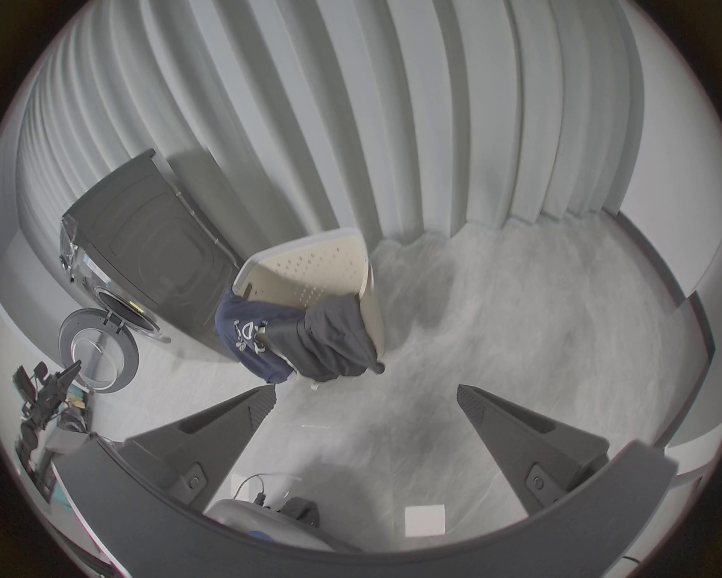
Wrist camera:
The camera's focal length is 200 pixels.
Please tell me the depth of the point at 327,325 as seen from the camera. Approx. 13.4 inches
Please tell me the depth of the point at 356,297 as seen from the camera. Approx. 13.4 inches
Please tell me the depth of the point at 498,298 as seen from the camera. Approx. 24.7 inches
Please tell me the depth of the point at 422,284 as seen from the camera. Approx. 29.9 inches
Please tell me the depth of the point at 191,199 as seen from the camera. Approx. 24.6 inches
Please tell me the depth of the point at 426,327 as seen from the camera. Approx. 25.3 inches
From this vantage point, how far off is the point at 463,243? Approx. 32.9 inches
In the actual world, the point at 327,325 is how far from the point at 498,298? Approx. 24.8 inches
